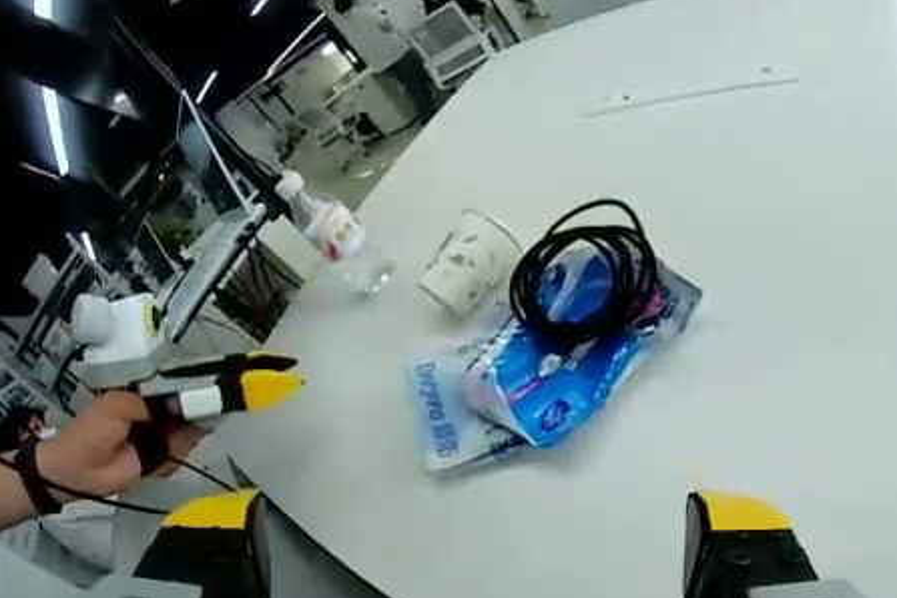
- Horizontally in the photo, is the path from the cup to the bottle to the right or to the left?
- Left.
- Is the cup thinner than 4 centimetres in width?
- No.
